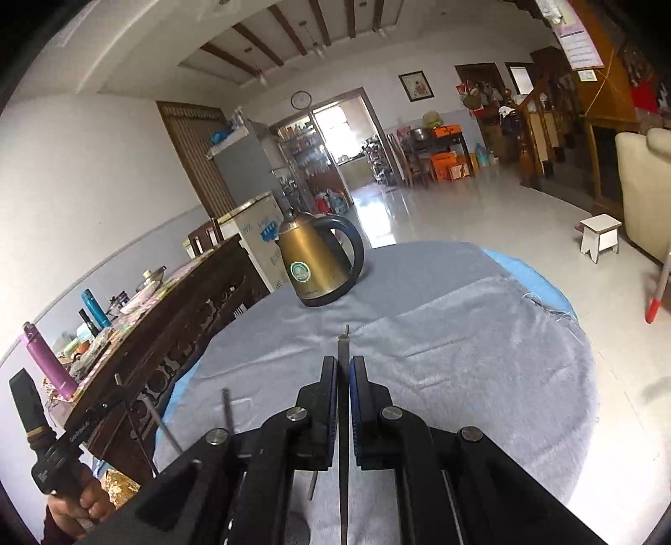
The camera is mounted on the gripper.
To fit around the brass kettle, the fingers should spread 7.6 inches.
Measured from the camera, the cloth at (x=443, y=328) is 15.6 inches away.
